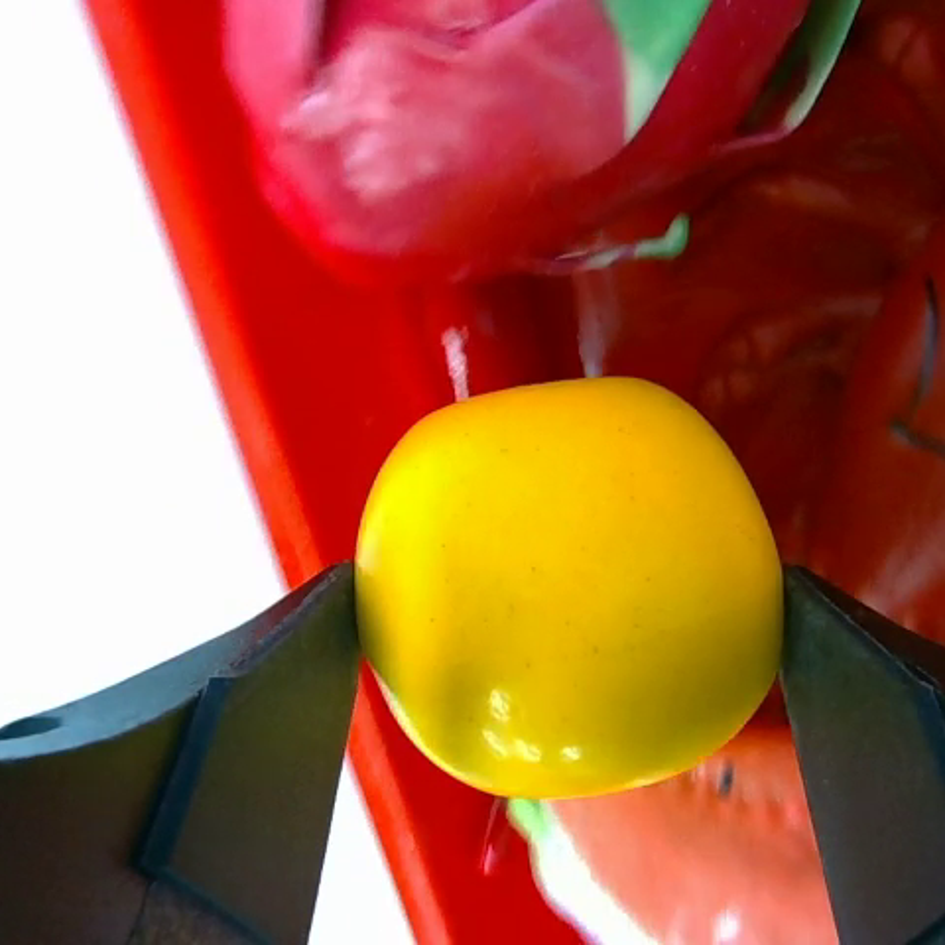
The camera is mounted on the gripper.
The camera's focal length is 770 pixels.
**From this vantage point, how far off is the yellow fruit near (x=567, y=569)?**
11.7 centimetres.

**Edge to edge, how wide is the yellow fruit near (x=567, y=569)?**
7.1 centimetres.

